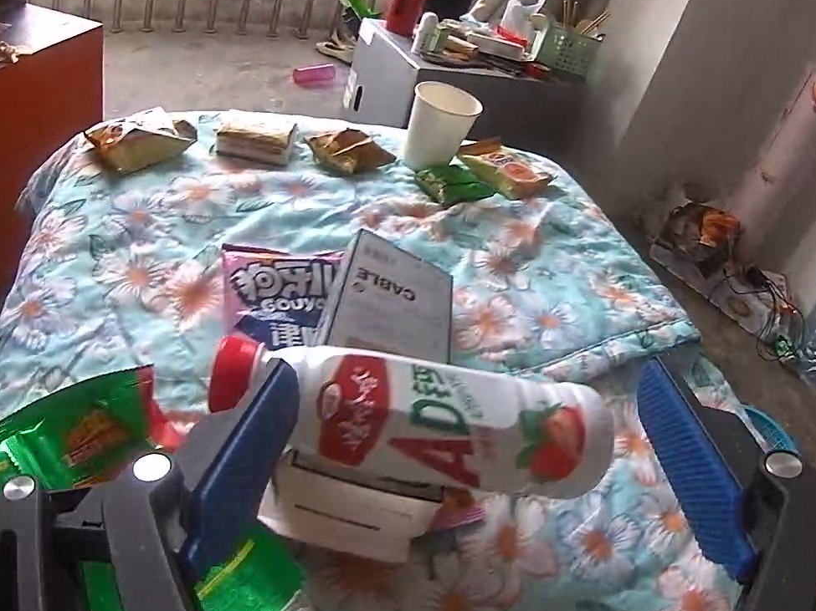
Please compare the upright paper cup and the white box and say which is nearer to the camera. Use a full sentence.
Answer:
Between the upright paper cup and the white box, the one that comes first in depth is the white box.
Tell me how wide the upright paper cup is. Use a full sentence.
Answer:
A grasp on the upright paper cup requires a jaw opening of about 6.3 cm.
